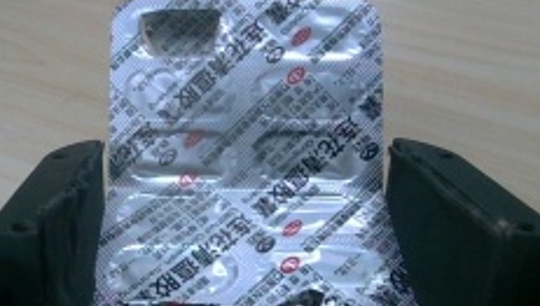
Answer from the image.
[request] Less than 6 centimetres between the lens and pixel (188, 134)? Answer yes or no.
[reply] no
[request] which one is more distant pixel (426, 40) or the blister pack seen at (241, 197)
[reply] pixel (426, 40)
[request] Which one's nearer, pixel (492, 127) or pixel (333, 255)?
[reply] pixel (333, 255)
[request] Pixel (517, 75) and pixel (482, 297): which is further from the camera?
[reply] pixel (517, 75)
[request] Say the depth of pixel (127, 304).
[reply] 8.1 centimetres
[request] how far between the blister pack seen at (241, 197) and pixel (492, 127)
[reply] 16.2 centimetres
